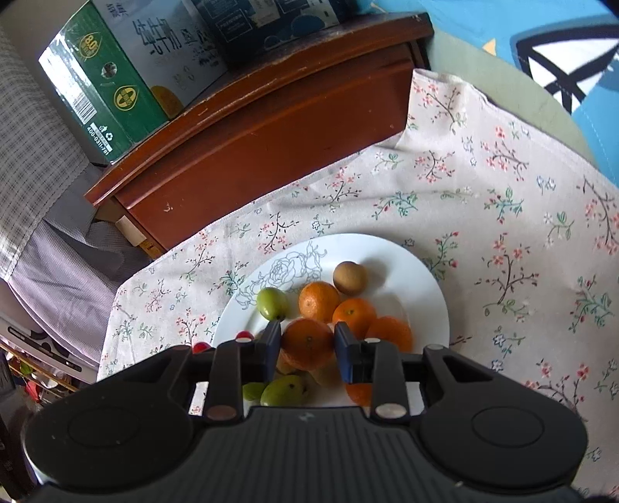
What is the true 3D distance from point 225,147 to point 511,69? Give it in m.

0.310 metres

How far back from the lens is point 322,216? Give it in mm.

312 millimetres.

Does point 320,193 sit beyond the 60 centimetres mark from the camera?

no

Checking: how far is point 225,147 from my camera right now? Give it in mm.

Its depth is about 318 millimetres.

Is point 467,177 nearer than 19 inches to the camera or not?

yes

